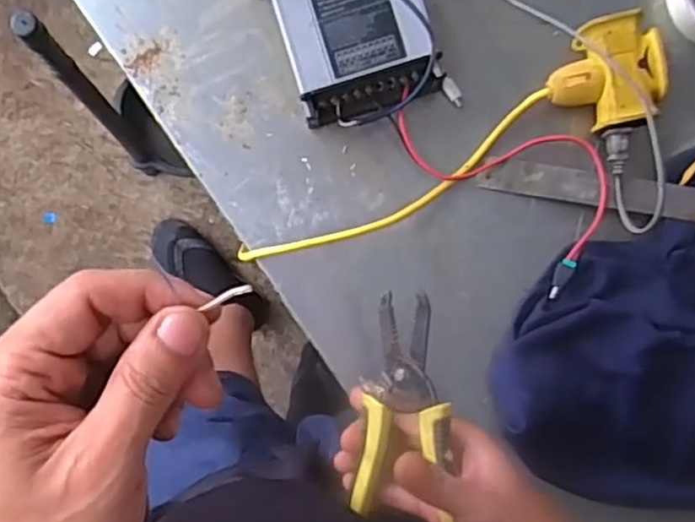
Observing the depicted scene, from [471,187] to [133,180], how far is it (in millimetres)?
903

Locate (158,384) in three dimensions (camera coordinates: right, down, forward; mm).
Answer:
(-63, 41, 221)

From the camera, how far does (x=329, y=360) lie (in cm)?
56.7

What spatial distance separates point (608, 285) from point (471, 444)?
21.6 centimetres

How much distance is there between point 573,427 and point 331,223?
252 mm

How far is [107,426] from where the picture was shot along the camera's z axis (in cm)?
21.4

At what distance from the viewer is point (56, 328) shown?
8.60 inches

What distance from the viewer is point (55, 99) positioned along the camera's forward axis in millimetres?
1305

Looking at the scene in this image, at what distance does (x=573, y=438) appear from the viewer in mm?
524

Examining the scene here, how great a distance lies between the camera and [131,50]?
562 mm

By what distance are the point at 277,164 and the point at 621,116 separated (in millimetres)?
270

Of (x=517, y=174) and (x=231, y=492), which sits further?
(x=517, y=174)

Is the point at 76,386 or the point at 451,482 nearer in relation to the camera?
the point at 76,386

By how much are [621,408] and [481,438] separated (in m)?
0.189

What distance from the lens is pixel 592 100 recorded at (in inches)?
21.56

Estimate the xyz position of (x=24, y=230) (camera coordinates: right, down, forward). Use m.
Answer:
(-0.634, -0.057, 1.328)

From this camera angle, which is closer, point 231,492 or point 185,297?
point 185,297

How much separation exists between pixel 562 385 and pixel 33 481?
42.6 cm

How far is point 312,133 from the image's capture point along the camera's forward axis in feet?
1.845

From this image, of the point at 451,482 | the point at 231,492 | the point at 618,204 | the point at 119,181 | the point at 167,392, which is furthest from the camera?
the point at 119,181

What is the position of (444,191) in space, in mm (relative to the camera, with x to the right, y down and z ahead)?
(76, -54, 545)

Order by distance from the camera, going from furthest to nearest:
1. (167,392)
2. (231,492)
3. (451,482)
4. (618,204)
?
(618,204) > (231,492) > (451,482) > (167,392)

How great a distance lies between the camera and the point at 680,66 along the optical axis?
586 mm
